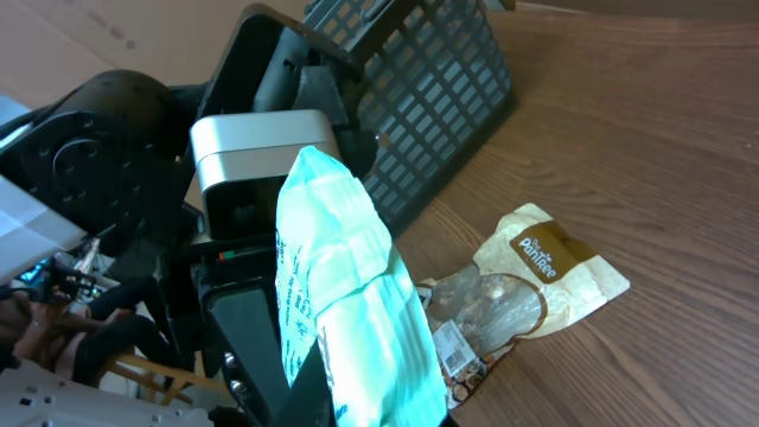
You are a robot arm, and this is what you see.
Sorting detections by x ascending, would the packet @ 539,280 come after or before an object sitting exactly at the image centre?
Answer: after
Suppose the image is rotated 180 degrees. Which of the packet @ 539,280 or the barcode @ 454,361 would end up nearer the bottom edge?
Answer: the packet
